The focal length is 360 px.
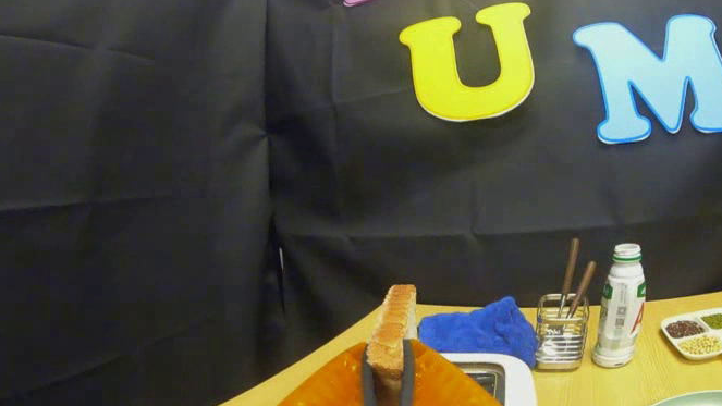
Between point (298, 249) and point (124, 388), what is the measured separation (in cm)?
63.5

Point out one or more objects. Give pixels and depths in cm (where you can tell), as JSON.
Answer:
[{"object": "toaster", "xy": [503, 380], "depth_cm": 18.8}, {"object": "upright bread slice", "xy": [394, 328]}, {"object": "worktop", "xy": [610, 390], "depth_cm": 30.8}]

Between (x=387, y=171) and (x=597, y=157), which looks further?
(x=387, y=171)

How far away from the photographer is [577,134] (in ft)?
1.926

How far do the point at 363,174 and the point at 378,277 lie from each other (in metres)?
0.282

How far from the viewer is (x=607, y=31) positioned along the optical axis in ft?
1.707

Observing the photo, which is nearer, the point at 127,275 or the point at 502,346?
the point at 502,346

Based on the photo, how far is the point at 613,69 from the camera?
527 millimetres

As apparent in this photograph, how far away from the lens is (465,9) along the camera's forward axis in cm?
69.0

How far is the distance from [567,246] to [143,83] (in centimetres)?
100.5

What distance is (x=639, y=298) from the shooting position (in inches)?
12.90

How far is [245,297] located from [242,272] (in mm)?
78

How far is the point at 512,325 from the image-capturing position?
0.437 meters

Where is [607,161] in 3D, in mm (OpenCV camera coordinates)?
(465, -92, 558)

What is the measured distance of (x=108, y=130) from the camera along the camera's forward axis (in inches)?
24.01

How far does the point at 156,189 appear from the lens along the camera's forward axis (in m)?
0.708

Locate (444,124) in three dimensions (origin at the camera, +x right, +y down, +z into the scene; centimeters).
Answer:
(17.7, -19.3, 73.2)

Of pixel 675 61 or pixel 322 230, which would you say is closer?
pixel 675 61
